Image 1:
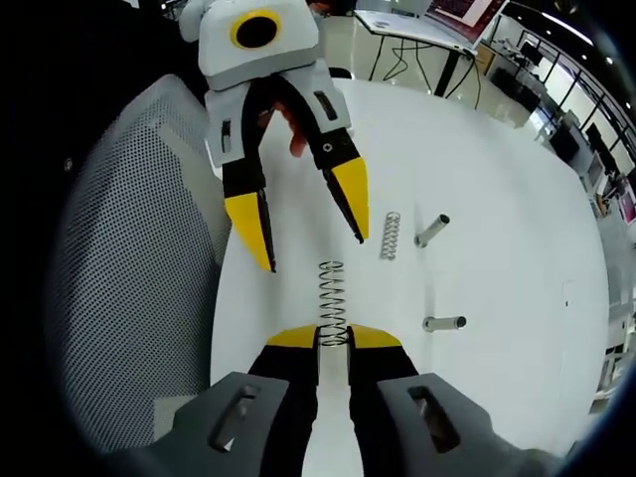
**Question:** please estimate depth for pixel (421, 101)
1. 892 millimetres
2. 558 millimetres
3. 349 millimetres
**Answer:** 3. 349 millimetres

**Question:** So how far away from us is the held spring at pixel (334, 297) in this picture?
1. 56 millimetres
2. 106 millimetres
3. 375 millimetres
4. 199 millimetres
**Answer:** 4. 199 millimetres

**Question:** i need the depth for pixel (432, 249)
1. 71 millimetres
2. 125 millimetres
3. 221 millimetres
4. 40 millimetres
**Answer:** 3. 221 millimetres

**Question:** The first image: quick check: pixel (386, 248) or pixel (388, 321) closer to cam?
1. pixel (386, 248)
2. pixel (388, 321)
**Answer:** 2. pixel (388, 321)

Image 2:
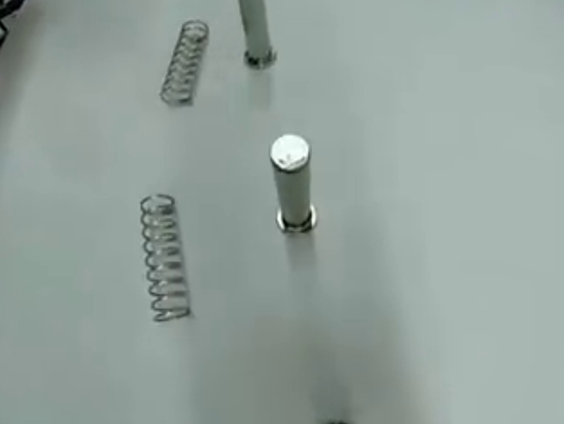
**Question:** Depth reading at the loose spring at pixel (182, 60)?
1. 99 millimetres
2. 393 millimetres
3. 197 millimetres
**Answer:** 3. 197 millimetres

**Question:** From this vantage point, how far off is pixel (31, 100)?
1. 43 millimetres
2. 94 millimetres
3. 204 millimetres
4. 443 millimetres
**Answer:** 3. 204 millimetres

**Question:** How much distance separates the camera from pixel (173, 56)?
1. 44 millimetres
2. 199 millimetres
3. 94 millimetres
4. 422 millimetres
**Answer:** 2. 199 millimetres

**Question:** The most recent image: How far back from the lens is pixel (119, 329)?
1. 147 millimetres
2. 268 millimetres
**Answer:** 1. 147 millimetres

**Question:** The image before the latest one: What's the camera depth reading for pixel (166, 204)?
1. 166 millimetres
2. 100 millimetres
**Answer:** 1. 166 millimetres

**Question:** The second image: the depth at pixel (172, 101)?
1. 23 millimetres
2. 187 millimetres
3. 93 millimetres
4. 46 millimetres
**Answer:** 2. 187 millimetres

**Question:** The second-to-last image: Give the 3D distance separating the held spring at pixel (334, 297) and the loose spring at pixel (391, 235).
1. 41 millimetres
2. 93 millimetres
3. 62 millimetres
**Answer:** 2. 93 millimetres

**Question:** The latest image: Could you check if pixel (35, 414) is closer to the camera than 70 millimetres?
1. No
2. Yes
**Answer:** 1. No

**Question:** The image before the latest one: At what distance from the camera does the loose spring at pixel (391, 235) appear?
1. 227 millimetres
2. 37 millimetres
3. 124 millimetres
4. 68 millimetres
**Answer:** 1. 227 millimetres

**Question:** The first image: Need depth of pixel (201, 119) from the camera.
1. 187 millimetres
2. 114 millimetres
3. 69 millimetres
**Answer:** 1. 187 millimetres

